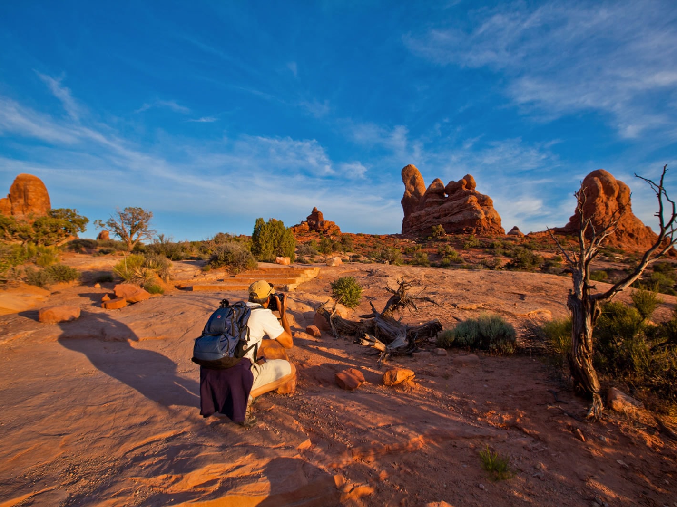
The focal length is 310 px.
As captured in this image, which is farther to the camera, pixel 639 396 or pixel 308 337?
pixel 308 337

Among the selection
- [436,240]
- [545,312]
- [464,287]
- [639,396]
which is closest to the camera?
[639,396]

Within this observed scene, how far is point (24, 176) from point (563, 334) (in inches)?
2402

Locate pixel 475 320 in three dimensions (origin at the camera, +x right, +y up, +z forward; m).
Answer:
(3.20, -1.55, 7.03)

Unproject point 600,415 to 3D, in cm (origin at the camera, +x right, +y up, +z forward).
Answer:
(299, -186, 342)

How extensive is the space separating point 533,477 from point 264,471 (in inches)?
92.5

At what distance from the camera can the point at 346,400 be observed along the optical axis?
3.91 m

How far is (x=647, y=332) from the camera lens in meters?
4.37

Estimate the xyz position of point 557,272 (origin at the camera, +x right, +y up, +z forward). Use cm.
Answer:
(1377, -125, 1891)

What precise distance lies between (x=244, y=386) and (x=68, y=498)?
51.7 inches

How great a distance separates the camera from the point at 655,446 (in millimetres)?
3033

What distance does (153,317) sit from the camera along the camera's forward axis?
23.7ft

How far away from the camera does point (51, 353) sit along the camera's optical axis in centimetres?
528

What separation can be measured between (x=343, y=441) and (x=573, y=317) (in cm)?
320

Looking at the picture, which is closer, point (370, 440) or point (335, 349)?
point (370, 440)

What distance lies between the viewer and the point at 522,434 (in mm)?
3359

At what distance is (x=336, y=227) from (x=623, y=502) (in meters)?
50.3

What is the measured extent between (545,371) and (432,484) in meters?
3.38

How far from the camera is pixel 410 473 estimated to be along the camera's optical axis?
8.81 ft

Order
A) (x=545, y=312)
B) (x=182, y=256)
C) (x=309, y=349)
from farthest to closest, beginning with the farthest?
(x=182, y=256) > (x=545, y=312) > (x=309, y=349)

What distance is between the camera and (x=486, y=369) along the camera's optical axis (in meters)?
5.24

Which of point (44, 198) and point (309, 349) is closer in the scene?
point (309, 349)

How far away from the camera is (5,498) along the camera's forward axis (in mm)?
2024
